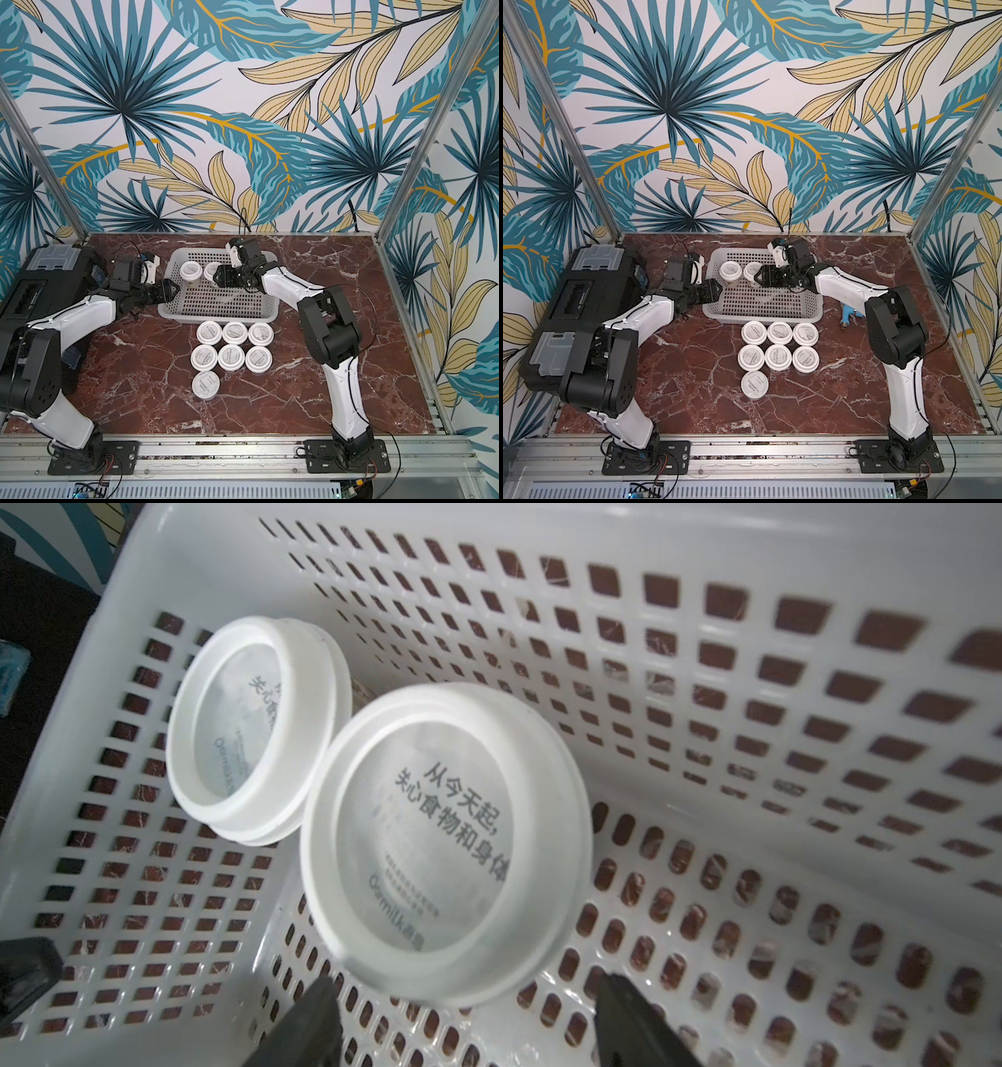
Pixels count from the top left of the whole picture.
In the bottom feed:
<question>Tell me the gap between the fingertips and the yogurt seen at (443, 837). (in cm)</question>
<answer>3.2 centimeters</answer>
